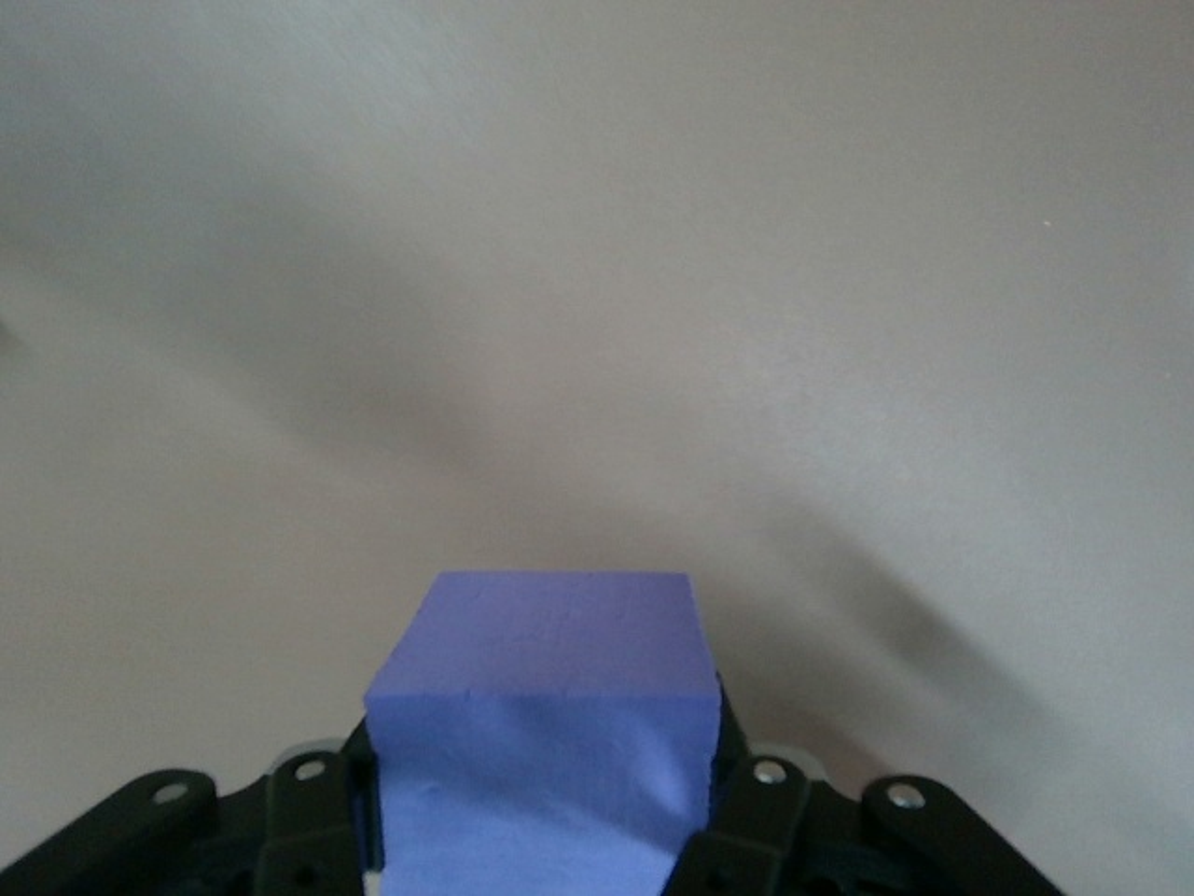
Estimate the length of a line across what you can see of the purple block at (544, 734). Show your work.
Actual size ≈ 5.8 cm
Edge pixels: (370, 734), (717, 734)
Size in the image = 717 − 370 = 347 px
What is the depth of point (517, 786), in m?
0.11
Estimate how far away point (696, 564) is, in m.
0.36
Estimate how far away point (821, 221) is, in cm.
31.8
